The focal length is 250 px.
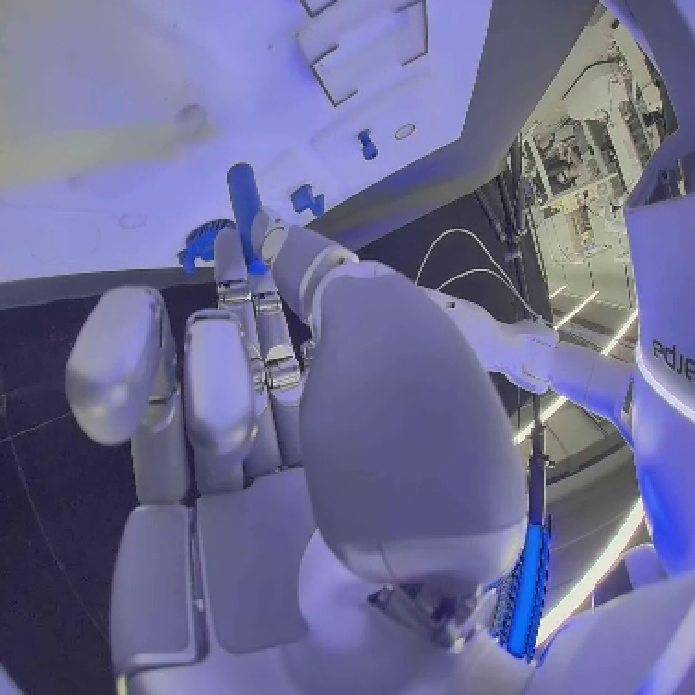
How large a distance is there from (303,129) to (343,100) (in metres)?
0.050

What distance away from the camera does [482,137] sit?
0.958 ft

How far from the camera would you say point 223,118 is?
11.5cm

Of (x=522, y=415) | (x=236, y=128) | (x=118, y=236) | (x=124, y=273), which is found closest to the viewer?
(x=236, y=128)

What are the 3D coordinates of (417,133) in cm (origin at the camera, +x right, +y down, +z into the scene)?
(8.1, -18.5, 22.6)

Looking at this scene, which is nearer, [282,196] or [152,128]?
[152,128]

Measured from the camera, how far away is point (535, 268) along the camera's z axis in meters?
1.248

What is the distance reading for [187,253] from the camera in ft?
0.789

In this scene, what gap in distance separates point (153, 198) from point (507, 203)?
0.865 metres

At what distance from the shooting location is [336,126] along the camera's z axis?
0.557ft

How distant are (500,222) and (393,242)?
1.159 feet

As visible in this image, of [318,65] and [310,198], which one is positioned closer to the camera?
[318,65]

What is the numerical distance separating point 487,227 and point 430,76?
2.074 feet

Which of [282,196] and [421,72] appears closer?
[421,72]

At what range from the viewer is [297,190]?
0.233m

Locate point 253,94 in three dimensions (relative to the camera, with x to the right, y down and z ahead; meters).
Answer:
(-0.054, -0.121, 0.110)

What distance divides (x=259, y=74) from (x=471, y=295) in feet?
2.456

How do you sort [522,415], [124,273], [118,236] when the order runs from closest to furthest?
1. [118,236]
2. [124,273]
3. [522,415]

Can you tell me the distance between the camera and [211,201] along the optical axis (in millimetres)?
190

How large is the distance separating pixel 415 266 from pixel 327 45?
2.247ft

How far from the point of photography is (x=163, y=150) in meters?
0.109

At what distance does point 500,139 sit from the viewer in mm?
317

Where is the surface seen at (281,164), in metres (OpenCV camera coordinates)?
(-0.057, -0.129, 0.190)
